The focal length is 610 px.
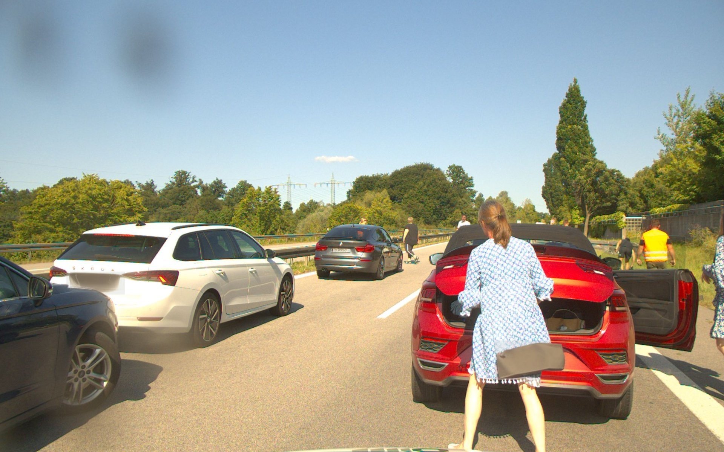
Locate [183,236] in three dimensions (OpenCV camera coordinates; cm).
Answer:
(-223, 16, 736)

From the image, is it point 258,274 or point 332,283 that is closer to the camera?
point 258,274

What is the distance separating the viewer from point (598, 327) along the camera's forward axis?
4.56 m

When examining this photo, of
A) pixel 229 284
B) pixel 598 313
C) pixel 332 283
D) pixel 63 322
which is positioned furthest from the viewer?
pixel 332 283

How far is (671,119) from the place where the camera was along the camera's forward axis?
38.3 metres

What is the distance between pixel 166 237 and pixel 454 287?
153 inches

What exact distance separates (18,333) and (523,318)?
316 cm

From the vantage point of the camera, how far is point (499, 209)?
4.03m

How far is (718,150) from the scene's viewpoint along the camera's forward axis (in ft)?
85.8

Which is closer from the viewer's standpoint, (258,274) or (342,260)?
(258,274)

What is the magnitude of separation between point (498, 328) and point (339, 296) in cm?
904

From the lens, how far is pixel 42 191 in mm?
43164

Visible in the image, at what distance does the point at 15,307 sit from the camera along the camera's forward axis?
3.93 meters

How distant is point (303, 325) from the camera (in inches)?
358

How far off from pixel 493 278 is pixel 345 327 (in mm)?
5291

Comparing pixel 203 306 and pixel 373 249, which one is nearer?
pixel 203 306

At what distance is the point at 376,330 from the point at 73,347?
4.94 m

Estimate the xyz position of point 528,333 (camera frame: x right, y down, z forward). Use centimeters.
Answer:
(101, 67, 383)

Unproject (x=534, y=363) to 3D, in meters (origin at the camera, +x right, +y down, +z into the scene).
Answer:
(1.04, 0.84, 3.81)

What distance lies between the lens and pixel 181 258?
7050 millimetres

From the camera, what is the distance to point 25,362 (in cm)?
388

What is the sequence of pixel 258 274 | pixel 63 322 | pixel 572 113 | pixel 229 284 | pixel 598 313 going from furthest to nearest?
pixel 572 113, pixel 258 274, pixel 229 284, pixel 598 313, pixel 63 322

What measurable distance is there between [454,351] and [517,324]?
2.75ft
